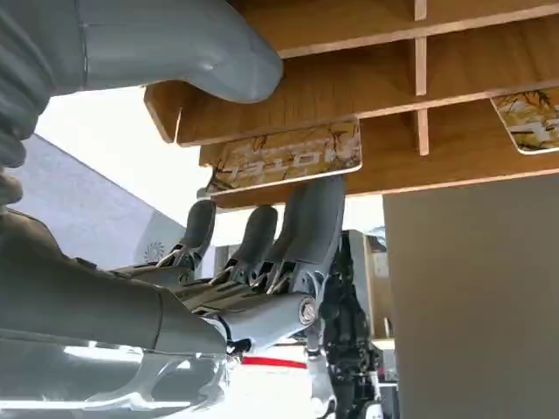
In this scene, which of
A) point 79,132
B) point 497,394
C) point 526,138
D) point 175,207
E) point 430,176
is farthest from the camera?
point 175,207

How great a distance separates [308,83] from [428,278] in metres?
0.171

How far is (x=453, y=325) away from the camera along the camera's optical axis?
234 mm

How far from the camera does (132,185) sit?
1.452 ft

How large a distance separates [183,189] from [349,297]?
191.9 centimetres

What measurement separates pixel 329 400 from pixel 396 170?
73.79 inches

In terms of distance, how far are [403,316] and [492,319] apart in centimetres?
5.2

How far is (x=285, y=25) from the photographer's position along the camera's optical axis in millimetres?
123

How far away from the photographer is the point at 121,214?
2.588 meters

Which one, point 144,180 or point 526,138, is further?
point 144,180

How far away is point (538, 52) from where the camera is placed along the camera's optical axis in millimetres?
128

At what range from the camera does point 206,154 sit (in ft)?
0.583

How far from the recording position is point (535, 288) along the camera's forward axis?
0.756 feet

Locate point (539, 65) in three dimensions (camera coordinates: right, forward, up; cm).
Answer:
(8.7, 12.5, 4.9)

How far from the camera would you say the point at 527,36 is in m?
0.133

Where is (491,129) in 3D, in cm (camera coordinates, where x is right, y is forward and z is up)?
(8.3, 14.8, 3.1)

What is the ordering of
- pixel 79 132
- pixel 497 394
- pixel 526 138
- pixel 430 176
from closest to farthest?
pixel 526 138 < pixel 430 176 < pixel 497 394 < pixel 79 132

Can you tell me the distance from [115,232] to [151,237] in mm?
1524

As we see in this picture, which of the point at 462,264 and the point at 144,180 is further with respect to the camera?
the point at 144,180

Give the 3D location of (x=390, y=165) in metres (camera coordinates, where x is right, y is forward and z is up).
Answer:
(0.046, 0.155, 0.018)

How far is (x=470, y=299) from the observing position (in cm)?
24.0

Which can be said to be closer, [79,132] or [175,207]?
[79,132]
